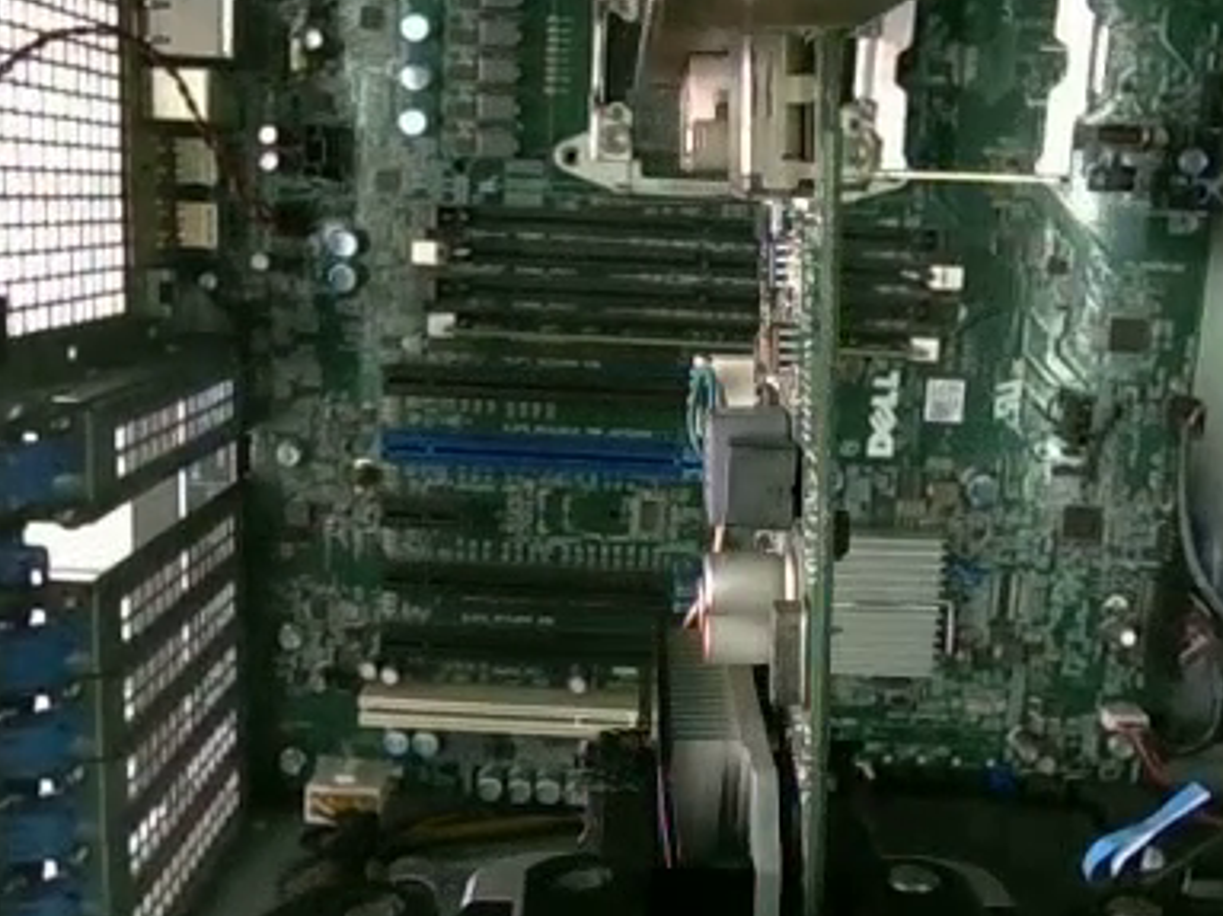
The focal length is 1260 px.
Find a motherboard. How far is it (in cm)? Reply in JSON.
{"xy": [477, 330], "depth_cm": 35.3}
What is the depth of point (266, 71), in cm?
36.2
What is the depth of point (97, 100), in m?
0.316
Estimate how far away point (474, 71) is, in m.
0.362
